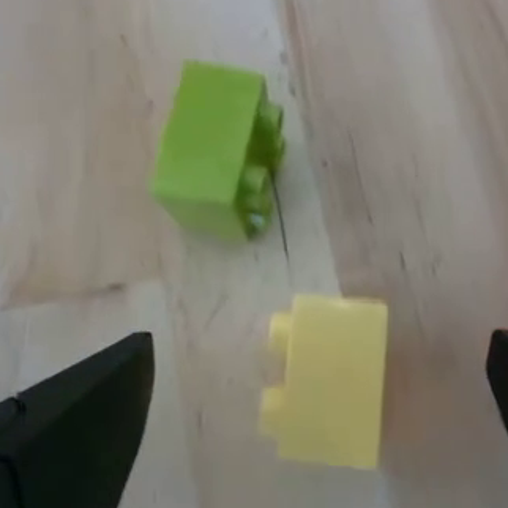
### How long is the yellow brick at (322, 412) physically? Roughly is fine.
A ruler laid along the yellow brick at (322, 412) would read about 3 cm.

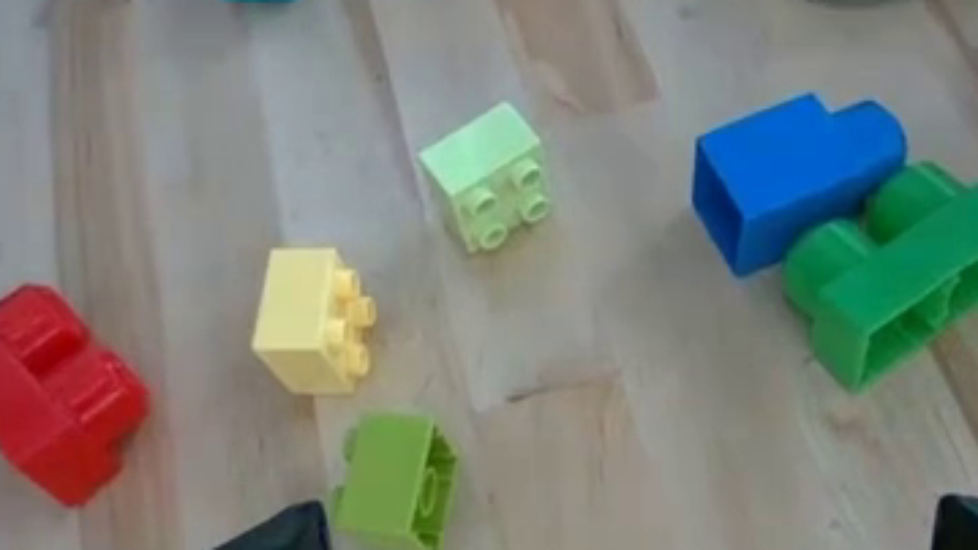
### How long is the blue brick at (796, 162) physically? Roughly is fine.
A ruler laid along the blue brick at (796, 162) would read about 6 cm.

